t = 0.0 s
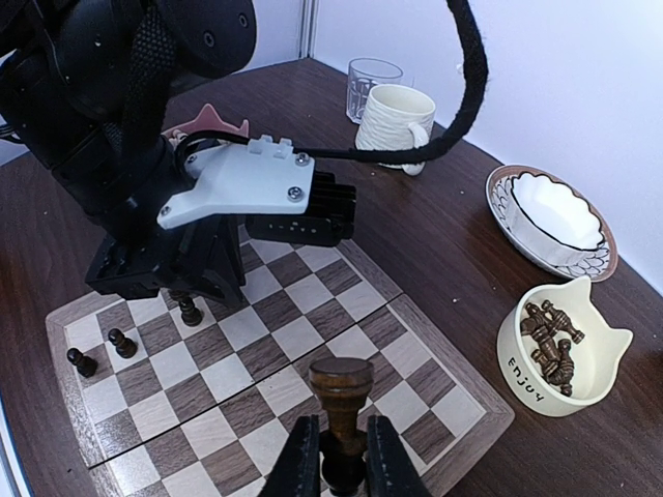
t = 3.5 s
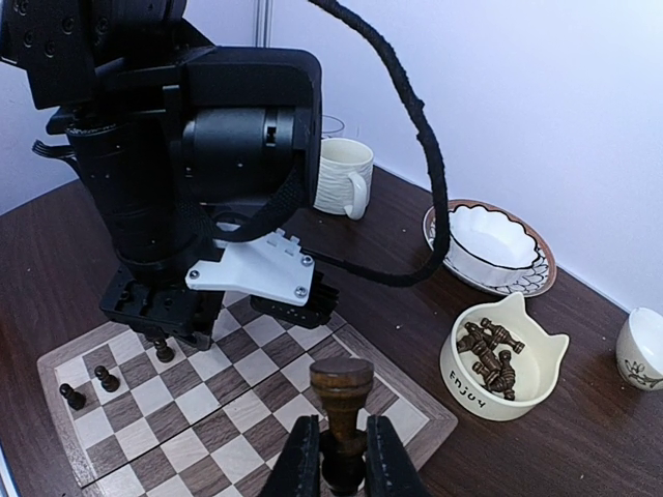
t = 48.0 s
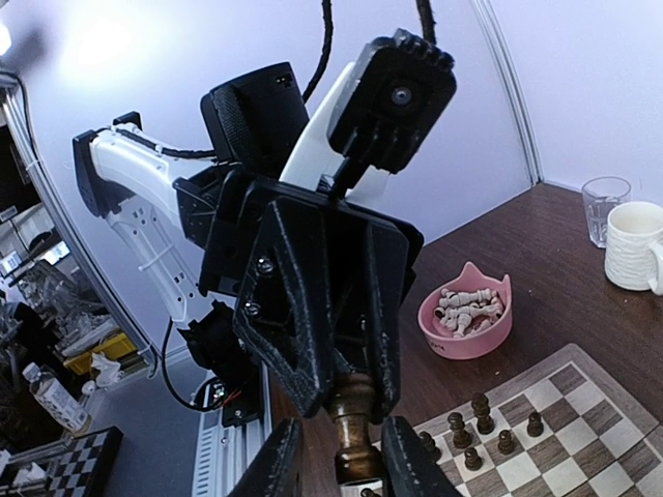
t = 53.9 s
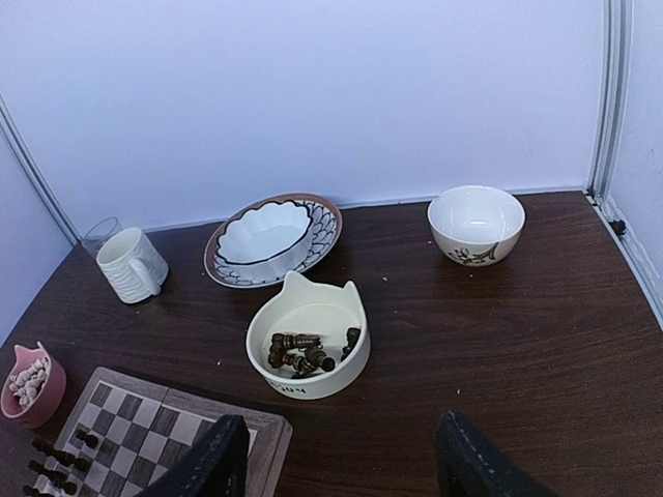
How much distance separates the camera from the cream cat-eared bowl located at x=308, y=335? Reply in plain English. The camera is separated from the cream cat-eared bowl located at x=308, y=335 by 36.6cm.
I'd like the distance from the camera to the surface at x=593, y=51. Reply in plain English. Along the camera's viewing axis, the surface at x=593, y=51 is 36.4cm out.
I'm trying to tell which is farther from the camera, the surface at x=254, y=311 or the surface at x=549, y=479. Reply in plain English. Comparing the surface at x=254, y=311 with the surface at x=549, y=479, the object at greater depth is the surface at x=254, y=311.
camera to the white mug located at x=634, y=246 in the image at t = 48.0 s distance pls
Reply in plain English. The white mug located at x=634, y=246 in the image at t = 48.0 s is at a depth of 32.3cm.
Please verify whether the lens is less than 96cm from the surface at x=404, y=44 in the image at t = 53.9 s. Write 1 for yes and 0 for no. 1
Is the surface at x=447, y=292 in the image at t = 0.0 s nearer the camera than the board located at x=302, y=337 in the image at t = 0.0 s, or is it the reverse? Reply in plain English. Of the board located at x=302, y=337 in the image at t = 0.0 s and the surface at x=447, y=292 in the image at t = 0.0 s, the one nearer the lens is the board located at x=302, y=337 in the image at t = 0.0 s.
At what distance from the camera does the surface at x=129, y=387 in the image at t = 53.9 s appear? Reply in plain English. From where the picture was taken, the surface at x=129, y=387 in the image at t = 53.9 s is about 34.3cm away.
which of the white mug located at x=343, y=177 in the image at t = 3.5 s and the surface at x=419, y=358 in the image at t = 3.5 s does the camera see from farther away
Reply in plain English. Looking at the white mug located at x=343, y=177 in the image at t = 3.5 s and the surface at x=419, y=358 in the image at t = 3.5 s, the one further back is the white mug located at x=343, y=177 in the image at t = 3.5 s.
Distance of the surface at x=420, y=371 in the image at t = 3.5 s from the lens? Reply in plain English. The photo places the surface at x=420, y=371 in the image at t = 3.5 s at a depth of 33.3cm.
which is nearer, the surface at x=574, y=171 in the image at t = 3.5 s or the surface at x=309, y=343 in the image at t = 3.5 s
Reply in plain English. Comparing the surface at x=574, y=171 in the image at t = 3.5 s and the surface at x=309, y=343 in the image at t = 3.5 s, the smaller distance from the camera belongs to the surface at x=309, y=343 in the image at t = 3.5 s.
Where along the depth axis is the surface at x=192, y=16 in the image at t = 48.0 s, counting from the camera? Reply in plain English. The surface at x=192, y=16 in the image at t = 48.0 s has a depth from the camera of 52.0cm.
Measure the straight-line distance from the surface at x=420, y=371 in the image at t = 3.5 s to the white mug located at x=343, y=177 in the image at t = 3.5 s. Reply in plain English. The actual distance between the surface at x=420, y=371 in the image at t = 3.5 s and the white mug located at x=343, y=177 in the image at t = 3.5 s is close to 27.5cm.
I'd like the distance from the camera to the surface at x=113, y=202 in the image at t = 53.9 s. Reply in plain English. Looking through the camera, the surface at x=113, y=202 in the image at t = 53.9 s is about 68.0cm away.
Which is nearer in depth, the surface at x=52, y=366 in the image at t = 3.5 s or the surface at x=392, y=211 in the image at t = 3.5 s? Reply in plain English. Comparing the surface at x=52, y=366 in the image at t = 3.5 s and the surface at x=392, y=211 in the image at t = 3.5 s, the smaller distance from the camera belongs to the surface at x=52, y=366 in the image at t = 3.5 s.
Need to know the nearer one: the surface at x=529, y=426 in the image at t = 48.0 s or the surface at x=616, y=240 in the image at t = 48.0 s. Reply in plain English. Out of the surface at x=529, y=426 in the image at t = 48.0 s and the surface at x=616, y=240 in the image at t = 48.0 s, closest to the camera is the surface at x=529, y=426 in the image at t = 48.0 s.
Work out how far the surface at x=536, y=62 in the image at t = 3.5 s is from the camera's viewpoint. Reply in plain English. The scene depth at the surface at x=536, y=62 in the image at t = 3.5 s is 41.4cm.
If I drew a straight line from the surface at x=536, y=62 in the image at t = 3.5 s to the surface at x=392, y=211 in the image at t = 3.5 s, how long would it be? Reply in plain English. The vector from the surface at x=536, y=62 in the image at t = 3.5 s to the surface at x=392, y=211 in the image at t = 3.5 s has a length of 32.8cm.
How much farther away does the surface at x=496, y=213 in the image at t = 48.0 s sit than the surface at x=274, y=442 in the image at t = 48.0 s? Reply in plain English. The distance from the camera to the surface at x=496, y=213 in the image at t = 48.0 s minus the distance to the surface at x=274, y=442 in the image at t = 48.0 s comes out to 61.5cm.
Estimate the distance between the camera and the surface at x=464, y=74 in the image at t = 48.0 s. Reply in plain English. The estimated depth of the surface at x=464, y=74 in the image at t = 48.0 s from the camera is 67.4cm.
